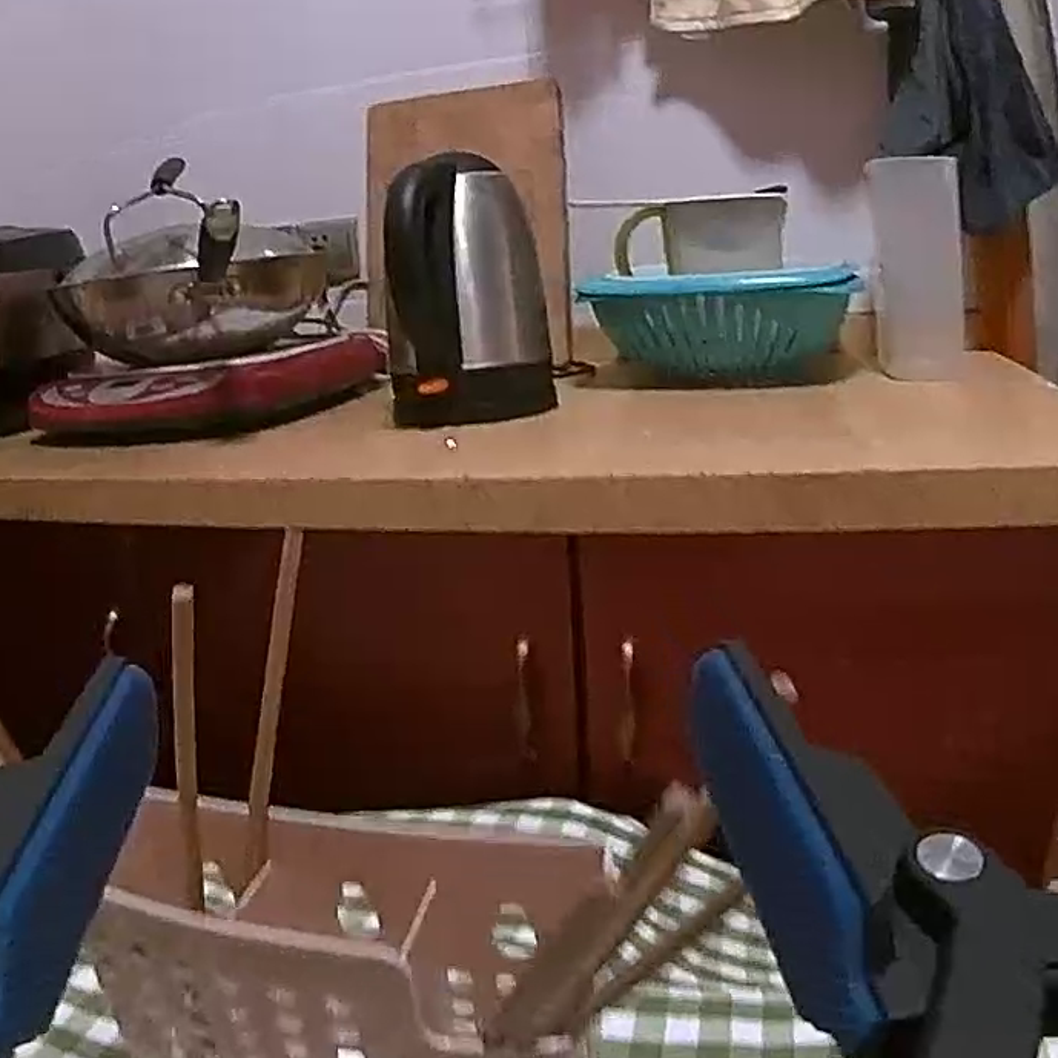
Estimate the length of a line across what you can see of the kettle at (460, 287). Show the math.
Actual size ≈ 13.8 cm
Opposite edges: (387, 294), (541, 280)
Size in the image = √((541 - 387)² + (294 - 280)²) = 155 px
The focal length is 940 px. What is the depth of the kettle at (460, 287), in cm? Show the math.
Depth = focal length · actual size / size in the image = 940 · 13.8 / 155 = 83.7 cm
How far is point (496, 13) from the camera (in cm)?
112.2
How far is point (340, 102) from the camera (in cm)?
121.5
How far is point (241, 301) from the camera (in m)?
0.93
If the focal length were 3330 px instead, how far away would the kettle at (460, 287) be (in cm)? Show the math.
Depth = focal length · actual size / size in the image = 3330 · 13.8 / 155 = 296.5 cm
